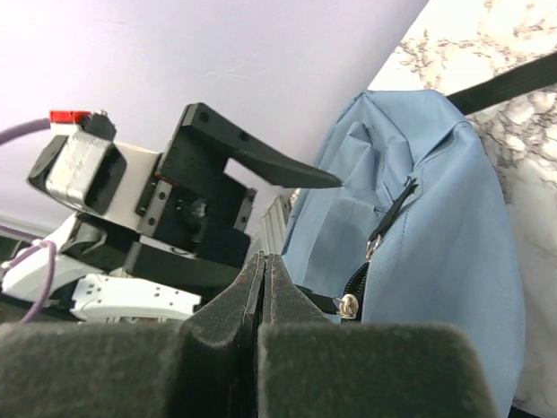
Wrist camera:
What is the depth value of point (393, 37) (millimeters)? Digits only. 595
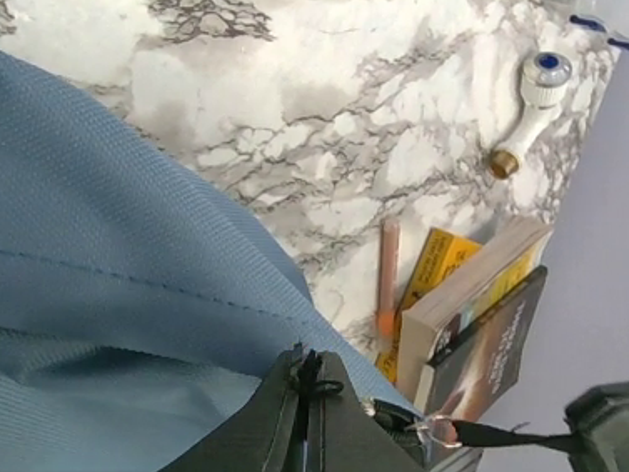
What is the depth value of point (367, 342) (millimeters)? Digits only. 505
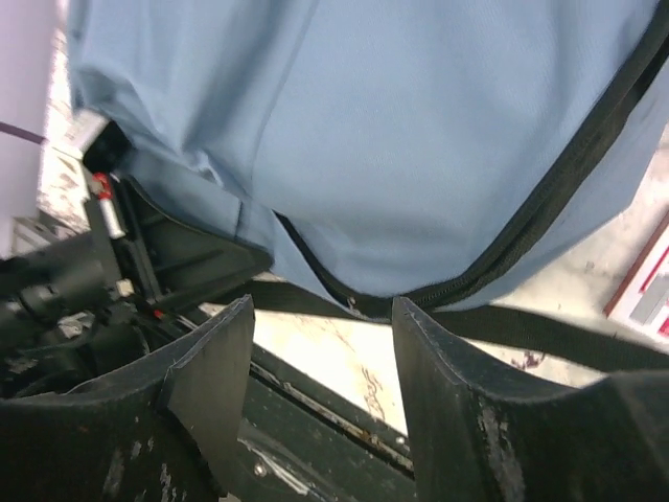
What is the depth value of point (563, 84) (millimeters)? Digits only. 161
